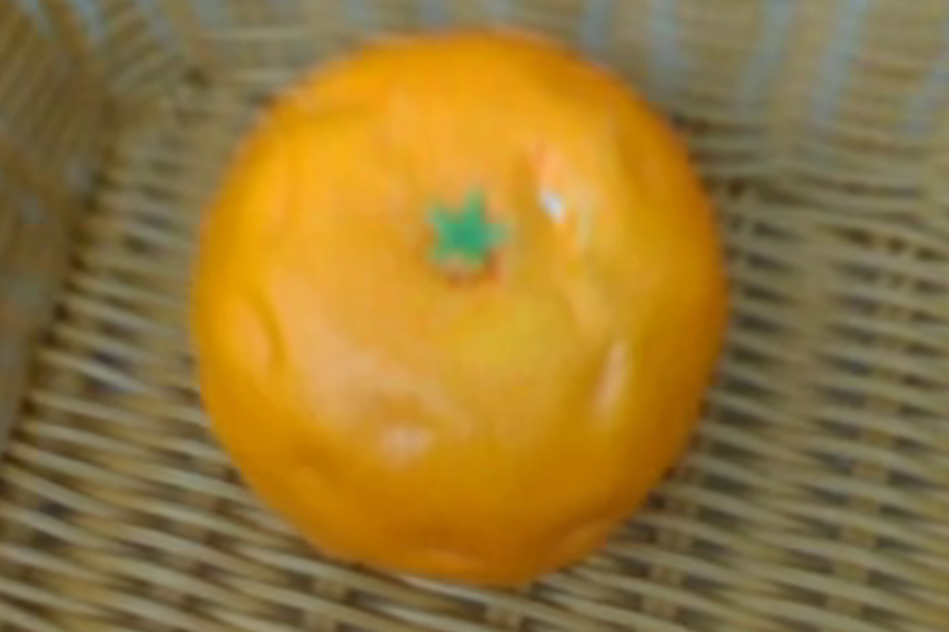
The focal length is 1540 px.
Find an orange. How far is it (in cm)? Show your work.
Location: (460, 308)
Opposite edges: (418, 575), (499, 32)
Apparent size = √((499 - 418)² + (575 - 32)²) = 549 px
Actual size ≈ 7.7 cm
Depth = focal length · actual size / apparent size = 1540 · 7.7 / 549 = 21.6 cm
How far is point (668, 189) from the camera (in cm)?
21.5
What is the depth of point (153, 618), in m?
0.238
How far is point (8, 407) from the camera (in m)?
0.252
